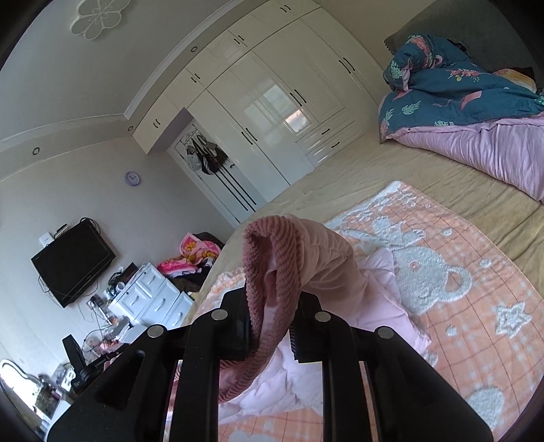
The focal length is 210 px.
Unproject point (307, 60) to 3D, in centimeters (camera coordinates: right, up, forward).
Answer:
(45.4, 199.0, 195.3)

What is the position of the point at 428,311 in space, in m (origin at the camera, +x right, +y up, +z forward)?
(0.262, -0.146, 0.251)

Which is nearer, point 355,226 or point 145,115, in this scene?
point 355,226

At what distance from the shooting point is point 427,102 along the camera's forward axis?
0.59m

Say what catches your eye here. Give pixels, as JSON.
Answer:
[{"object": "television", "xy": [71, 262]}]

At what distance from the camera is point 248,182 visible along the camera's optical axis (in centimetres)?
330.5

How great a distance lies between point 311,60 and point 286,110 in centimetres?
76.8

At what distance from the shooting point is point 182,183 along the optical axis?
10.584ft

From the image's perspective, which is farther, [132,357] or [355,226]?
[355,226]

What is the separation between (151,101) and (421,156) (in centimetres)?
323.9

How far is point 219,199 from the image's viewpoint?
3.60 meters

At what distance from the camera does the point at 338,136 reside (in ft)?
7.71

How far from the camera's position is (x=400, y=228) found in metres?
0.46

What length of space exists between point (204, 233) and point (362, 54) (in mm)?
3102

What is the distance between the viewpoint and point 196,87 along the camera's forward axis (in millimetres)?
2247

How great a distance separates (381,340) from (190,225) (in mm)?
3073

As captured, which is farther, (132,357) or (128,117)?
(128,117)

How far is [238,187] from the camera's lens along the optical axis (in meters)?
3.40
